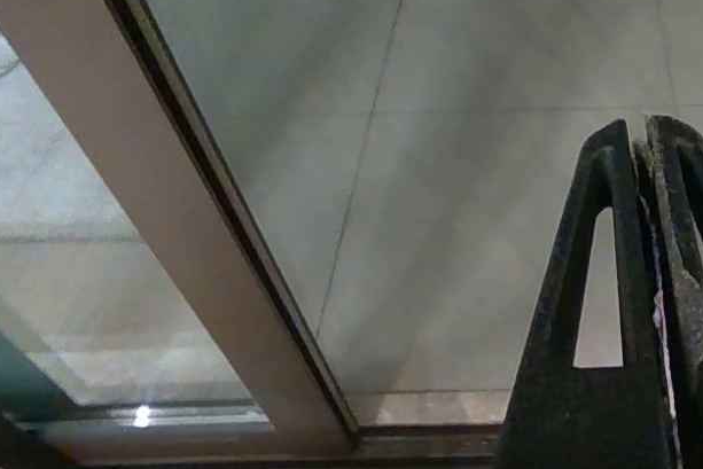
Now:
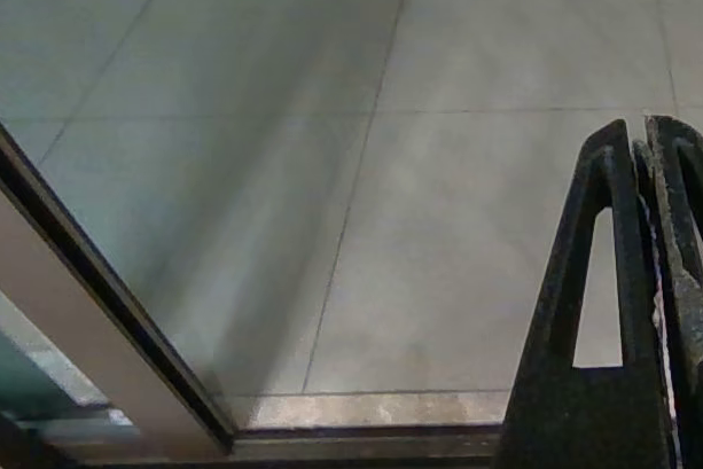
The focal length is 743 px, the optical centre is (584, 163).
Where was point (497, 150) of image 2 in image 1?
[496, 150]
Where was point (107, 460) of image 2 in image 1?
[107, 461]
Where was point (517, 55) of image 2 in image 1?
[516, 55]
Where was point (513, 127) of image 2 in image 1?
[512, 127]
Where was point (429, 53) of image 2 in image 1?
[428, 53]
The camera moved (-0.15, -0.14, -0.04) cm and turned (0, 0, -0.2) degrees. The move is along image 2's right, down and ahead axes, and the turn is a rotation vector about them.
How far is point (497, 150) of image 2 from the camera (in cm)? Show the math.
In image 1: (496, 150)
Lens distortion: small
Corrected for the turn = (496, 150) rotated by (0, 0, 0.2) degrees = (496, 150)
Parallax in x = 496 - 497 = -1 px, too small to triangulate
Depth: about 134.0 cm
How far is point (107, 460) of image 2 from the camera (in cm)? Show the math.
In image 1: (107, 461)
Lens distortion: too large to triangulate
Depth: about 95.2 cm
